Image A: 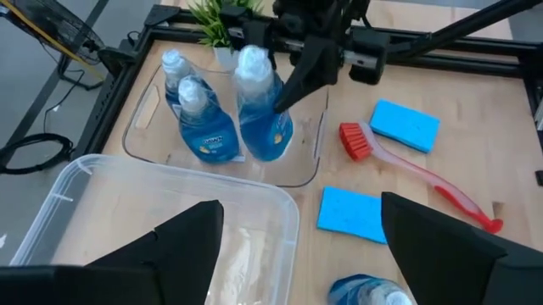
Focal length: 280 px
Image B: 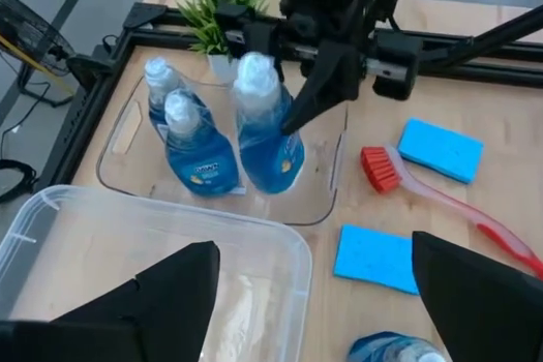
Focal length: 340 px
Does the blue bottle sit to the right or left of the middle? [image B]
right
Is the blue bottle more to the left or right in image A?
right
